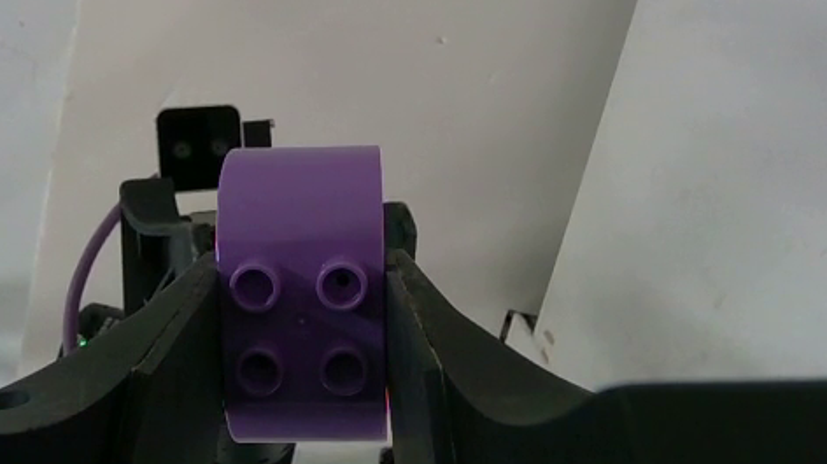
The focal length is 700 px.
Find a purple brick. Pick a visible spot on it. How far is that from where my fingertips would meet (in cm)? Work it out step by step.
Where the fingertips would meet: pixel (308, 262), depth: about 14.9 cm
Purple brick: pixel (300, 210), depth: about 12.8 cm
Forward = object depth - fingertip depth = 12.8 - 14.9 = -2.1 cm
Right of the fingertips: about -0.1 cm
Down from the fingertips: about -1.2 cm
Straight-line distance = sqrt(forward^2 + right^2 + down^2) = sqrt((-2.1)^2 + (-0.1)^2 + (-1.2)^2) = 2.4 cm
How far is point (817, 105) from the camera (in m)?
0.368
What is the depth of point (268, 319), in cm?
12.5
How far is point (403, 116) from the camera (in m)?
0.747
